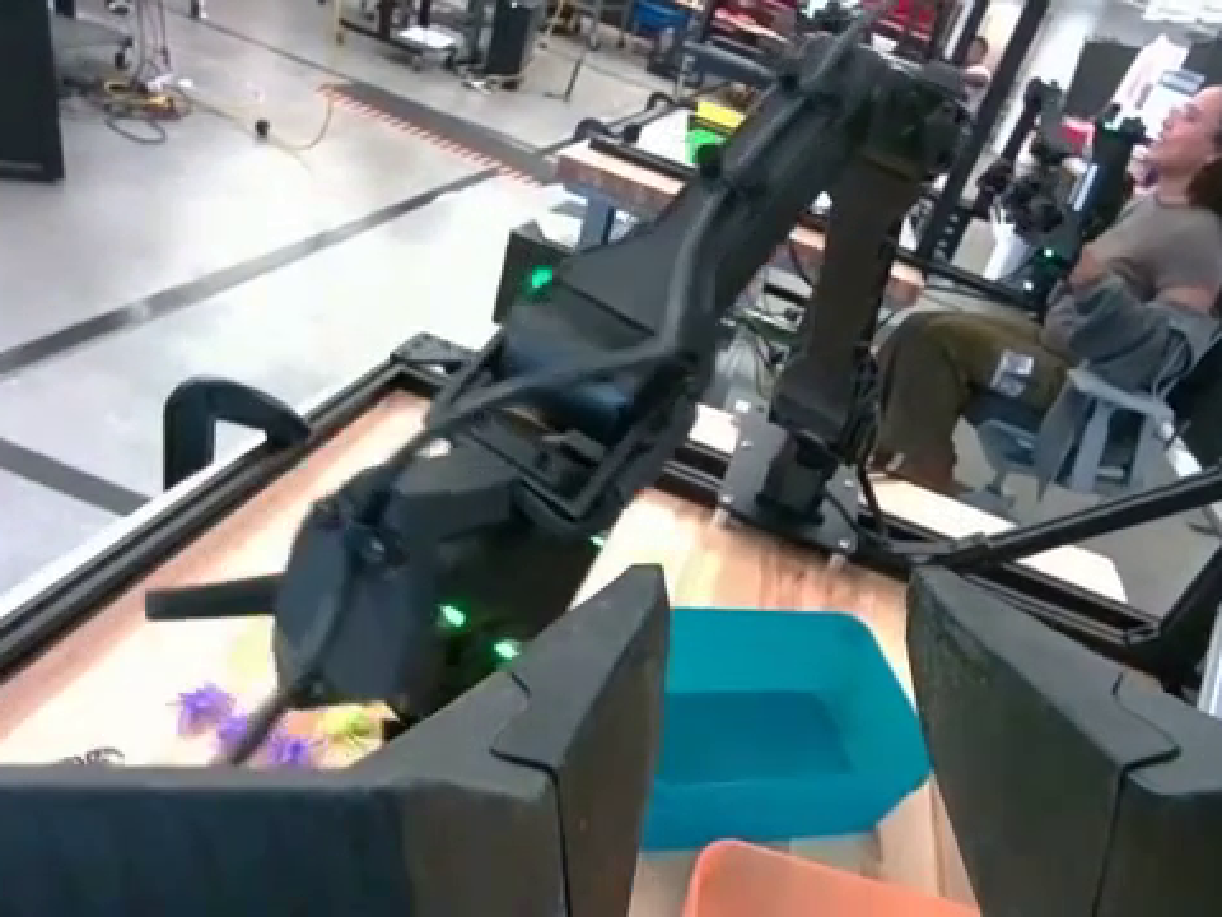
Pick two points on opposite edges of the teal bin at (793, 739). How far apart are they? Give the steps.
Physical size ≈ 13.6 cm
Opposite edges: (786, 612), (786, 836)
Size in the image = 836 - 612 = 224 px
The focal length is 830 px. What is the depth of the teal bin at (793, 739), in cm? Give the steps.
Distance from the camera = focal length × physical size / size in the image = 830 × 13.6 / 224 = 50.4 cm
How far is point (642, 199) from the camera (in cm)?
169.0
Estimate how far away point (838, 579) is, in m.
0.709
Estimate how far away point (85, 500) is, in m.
1.667
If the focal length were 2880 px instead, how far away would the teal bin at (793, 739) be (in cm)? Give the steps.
Distance from the camera = focal length × physical size / size in the image = 2880 × 13.6 / 224 = 174.9 cm
